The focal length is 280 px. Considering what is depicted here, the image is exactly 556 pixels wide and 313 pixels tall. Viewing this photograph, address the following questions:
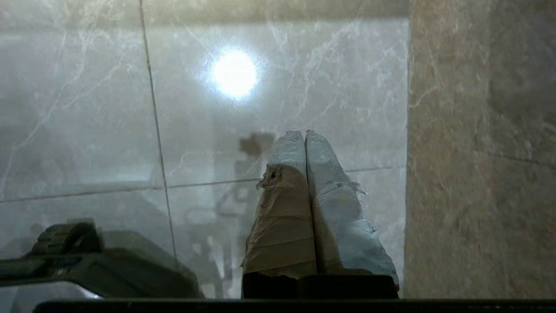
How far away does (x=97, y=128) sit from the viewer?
55.2cm

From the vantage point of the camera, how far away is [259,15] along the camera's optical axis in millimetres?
546

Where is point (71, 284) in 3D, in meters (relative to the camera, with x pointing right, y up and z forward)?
(-0.278, -0.167, 0.371)

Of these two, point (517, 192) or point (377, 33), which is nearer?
point (517, 192)

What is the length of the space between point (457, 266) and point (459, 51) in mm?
387

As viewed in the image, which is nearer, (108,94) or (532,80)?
(532,80)

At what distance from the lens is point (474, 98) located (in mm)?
447

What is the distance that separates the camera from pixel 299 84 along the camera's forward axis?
582mm

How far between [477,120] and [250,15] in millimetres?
443

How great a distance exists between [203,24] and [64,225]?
46.2 cm

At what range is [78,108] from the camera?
540 mm

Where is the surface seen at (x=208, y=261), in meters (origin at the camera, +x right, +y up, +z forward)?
(-0.161, -0.232, 0.636)

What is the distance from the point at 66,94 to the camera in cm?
53.3

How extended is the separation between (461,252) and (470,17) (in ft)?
1.316

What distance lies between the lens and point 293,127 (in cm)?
59.9

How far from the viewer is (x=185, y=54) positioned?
1.784 feet

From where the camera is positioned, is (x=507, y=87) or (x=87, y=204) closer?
(x=507, y=87)

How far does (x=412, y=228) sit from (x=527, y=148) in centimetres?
33.5

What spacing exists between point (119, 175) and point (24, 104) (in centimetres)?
21.2

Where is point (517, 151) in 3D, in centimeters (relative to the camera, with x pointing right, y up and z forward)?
(33.0, 1.0, 38.7)

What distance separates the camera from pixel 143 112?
1.822ft
